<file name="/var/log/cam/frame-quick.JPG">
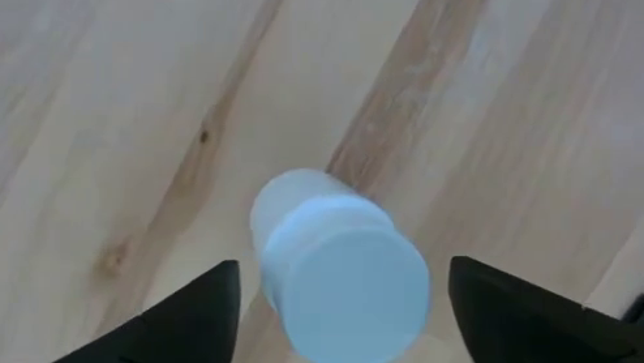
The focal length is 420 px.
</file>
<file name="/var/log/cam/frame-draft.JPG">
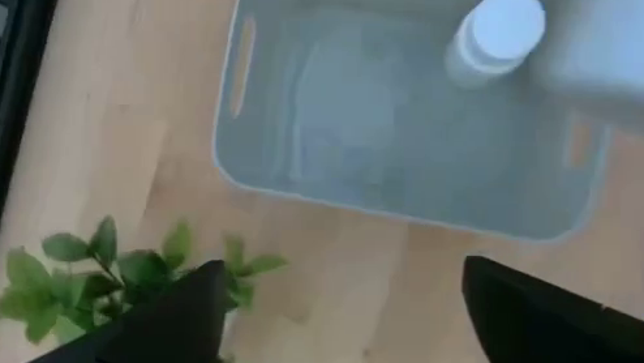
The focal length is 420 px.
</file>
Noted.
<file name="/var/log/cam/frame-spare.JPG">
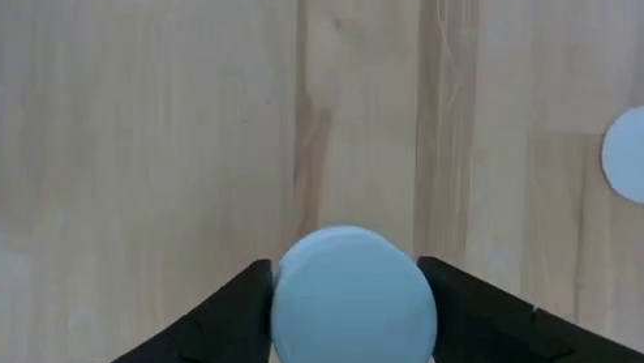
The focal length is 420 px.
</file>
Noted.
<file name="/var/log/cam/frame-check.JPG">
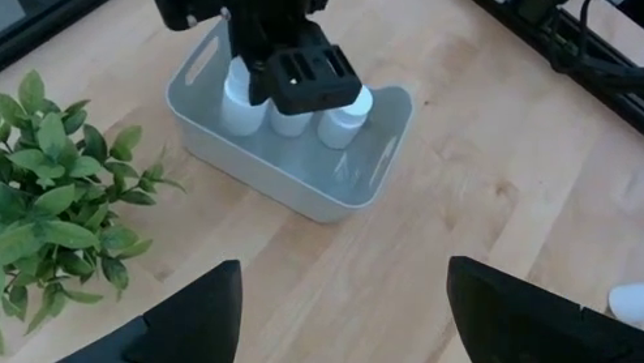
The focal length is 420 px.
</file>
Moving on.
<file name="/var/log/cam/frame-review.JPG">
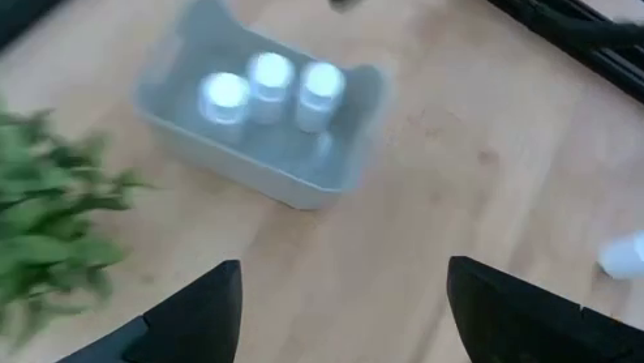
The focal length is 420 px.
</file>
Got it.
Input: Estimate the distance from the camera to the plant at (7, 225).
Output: 207 mm.
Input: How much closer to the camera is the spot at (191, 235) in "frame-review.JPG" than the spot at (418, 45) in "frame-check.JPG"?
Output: 160 mm.
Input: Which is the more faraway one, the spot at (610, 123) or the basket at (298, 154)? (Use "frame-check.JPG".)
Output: The spot at (610, 123).
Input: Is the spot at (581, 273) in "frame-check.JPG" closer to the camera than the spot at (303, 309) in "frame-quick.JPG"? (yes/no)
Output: No.
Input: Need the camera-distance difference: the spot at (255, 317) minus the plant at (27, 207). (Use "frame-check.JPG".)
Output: 139 mm.
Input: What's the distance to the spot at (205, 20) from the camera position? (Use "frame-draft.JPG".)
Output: 310 mm.
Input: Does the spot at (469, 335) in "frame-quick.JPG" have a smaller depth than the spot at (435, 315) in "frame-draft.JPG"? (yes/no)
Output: Yes.
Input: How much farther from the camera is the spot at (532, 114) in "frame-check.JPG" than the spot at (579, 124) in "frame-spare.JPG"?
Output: 367 mm.
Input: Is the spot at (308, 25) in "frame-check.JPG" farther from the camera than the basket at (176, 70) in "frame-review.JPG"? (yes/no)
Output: No.
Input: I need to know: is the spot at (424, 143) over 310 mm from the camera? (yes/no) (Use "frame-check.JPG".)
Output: Yes.
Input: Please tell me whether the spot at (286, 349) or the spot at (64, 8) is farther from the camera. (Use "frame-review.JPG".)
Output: The spot at (64, 8).
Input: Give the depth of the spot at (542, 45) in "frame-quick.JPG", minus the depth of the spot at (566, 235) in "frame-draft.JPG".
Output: -123 mm.
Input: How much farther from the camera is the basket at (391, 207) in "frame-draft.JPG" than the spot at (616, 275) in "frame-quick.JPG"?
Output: 103 mm.
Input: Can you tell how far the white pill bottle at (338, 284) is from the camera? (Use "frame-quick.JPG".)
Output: 87 mm.
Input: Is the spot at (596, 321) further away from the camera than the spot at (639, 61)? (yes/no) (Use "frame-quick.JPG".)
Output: No.
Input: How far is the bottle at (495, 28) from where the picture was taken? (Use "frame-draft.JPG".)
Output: 226 mm.
